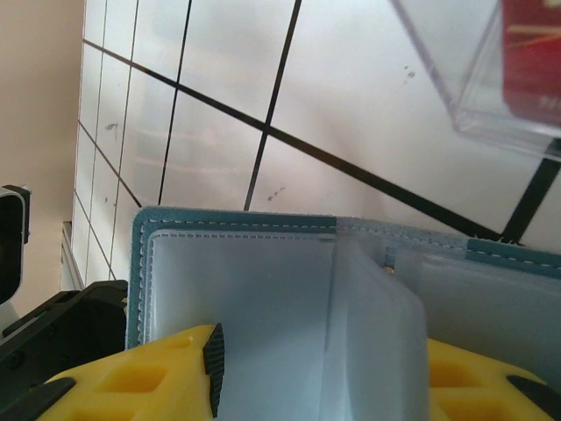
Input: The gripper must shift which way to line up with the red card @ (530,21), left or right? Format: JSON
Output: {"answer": "right"}
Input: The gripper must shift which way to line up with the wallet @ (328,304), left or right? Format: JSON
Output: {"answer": "right"}
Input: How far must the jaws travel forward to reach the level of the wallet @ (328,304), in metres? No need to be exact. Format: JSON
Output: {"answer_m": 0.01}
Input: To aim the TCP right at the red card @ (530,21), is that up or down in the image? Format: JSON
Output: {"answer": "up"}
